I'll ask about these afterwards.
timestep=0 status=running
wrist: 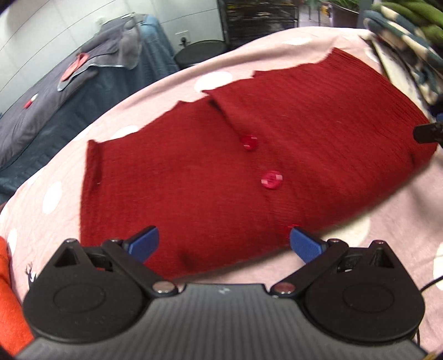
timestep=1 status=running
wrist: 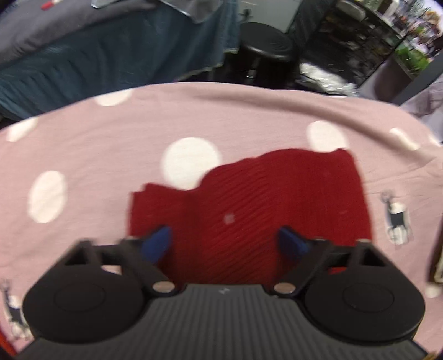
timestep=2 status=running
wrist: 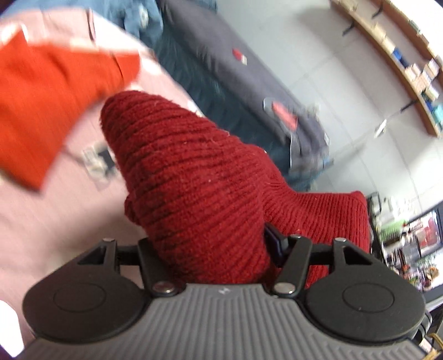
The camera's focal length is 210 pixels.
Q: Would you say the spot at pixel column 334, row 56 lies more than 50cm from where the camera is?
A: Yes
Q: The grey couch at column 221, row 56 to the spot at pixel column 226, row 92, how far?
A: Straight line: 21.5cm.
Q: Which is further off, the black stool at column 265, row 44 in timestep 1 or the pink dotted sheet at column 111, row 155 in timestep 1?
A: I'd go with the black stool.
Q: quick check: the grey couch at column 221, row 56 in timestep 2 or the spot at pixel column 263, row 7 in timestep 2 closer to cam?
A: The grey couch at column 221, row 56 in timestep 2 sits closer.
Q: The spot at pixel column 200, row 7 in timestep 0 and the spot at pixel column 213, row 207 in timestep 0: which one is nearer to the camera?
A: The spot at pixel column 213, row 207 in timestep 0 is closest.
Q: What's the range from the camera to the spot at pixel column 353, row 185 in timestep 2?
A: Somewhere near 119.7cm.
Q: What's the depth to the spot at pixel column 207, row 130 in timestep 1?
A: I'd say 26.8cm.
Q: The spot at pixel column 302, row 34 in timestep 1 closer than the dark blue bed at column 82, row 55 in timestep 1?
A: No
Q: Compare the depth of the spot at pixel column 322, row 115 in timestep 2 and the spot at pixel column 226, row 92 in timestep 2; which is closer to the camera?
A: It looks like the spot at pixel column 226, row 92 in timestep 2 is nearer.
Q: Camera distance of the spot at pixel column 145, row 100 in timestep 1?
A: I'd say 27.5cm.
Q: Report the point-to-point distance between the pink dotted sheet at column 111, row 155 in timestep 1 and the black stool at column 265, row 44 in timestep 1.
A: Approximately 86.8cm.
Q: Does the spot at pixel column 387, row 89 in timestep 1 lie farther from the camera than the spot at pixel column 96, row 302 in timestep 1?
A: Yes
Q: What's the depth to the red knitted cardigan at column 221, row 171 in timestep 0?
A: That's 23.7cm.
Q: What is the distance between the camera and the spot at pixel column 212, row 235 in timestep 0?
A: Looks like 20.6cm.
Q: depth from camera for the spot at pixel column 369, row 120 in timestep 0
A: Approximately 20.2cm.
